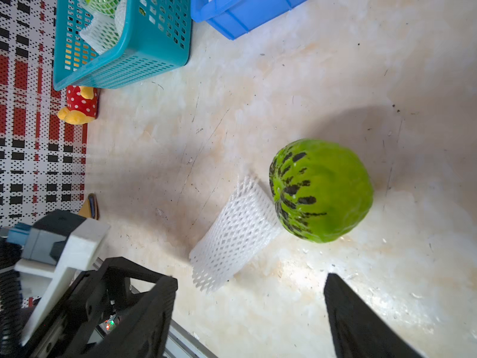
Q1. Which way must you shift to be aligned with the teal basket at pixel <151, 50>: left or right?
A1. Left.

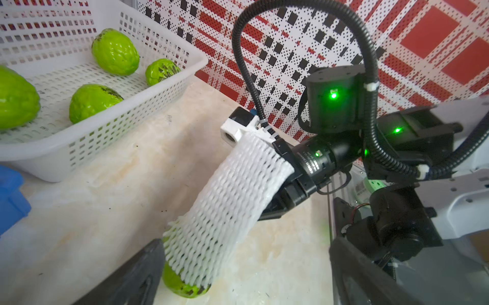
Q2. Which way must you shift to be aligned with the fruit at pixel <114, 52>: left or right?
A2. Left.

